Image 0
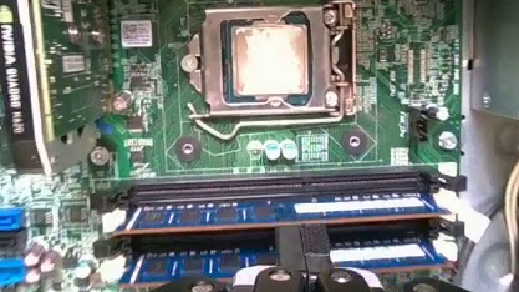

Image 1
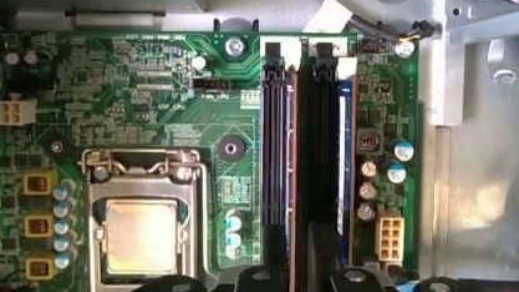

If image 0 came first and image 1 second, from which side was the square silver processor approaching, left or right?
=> Right
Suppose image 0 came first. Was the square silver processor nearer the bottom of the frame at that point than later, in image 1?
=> No
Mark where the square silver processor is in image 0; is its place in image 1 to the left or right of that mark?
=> Left
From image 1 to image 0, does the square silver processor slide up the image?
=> Yes
